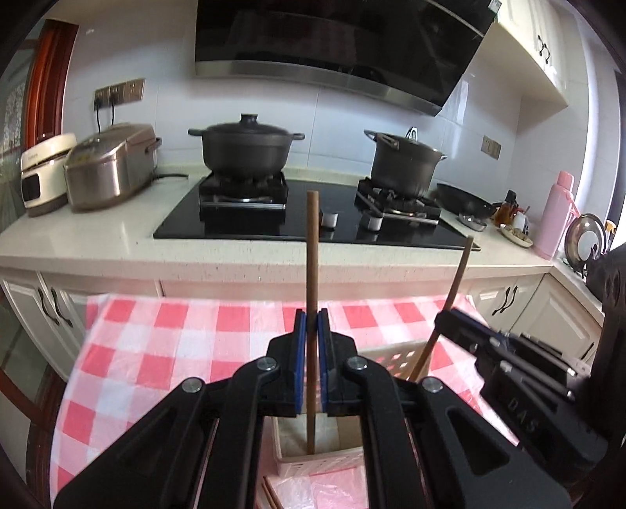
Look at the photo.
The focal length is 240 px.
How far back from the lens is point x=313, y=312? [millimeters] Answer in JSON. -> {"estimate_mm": 121}
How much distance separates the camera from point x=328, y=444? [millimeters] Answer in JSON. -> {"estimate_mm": 218}
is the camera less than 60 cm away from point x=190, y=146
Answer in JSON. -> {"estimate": false}
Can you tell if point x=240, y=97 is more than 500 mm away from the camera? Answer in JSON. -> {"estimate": true}
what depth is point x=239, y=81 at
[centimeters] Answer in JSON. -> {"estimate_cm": 66.0}
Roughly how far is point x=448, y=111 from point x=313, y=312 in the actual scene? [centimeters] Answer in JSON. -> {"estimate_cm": 118.0}
